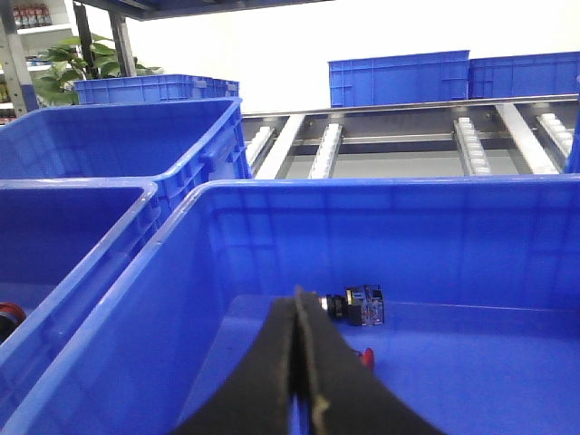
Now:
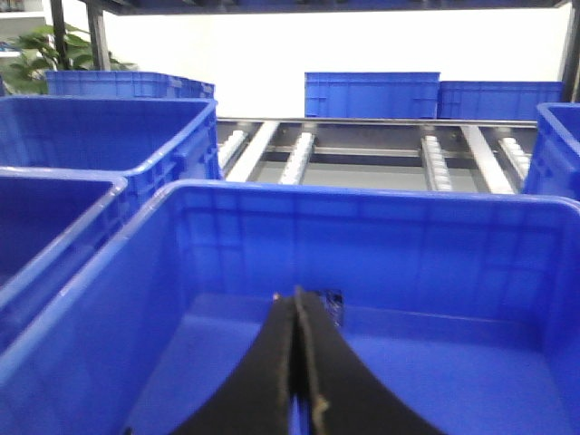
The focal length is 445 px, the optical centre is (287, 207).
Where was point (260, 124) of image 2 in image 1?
[286, 118]
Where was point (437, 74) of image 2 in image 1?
[466, 52]
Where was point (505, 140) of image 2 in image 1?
[543, 116]
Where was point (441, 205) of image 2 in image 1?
[482, 191]
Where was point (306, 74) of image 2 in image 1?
[330, 64]
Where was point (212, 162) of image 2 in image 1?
[240, 161]
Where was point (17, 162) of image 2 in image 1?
[53, 173]
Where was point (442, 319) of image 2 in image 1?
[489, 310]
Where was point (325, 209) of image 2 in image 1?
[358, 203]
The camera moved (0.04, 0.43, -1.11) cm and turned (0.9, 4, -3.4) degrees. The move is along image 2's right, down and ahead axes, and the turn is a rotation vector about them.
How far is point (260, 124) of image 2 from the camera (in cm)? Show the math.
Same point in image 1: (286, 118)
Lens distortion: small
Corrected for the turn = (286, 118) rotated by (-0.9, -4, 3.4) degrees = (260, 124)
Shift in x = 260 - 260 = 0 px, too small to triangulate
Depth ≈ 114.7 cm
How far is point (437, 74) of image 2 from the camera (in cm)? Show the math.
Same point in image 1: (466, 52)
Lens distortion: small
Corrected for the turn = (466, 52) rotated by (-0.9, -4, 3.4) degrees = (438, 73)
Shift in x = 438 - 437 = 1 px, too small to triangulate
Depth ≈ 140.8 cm
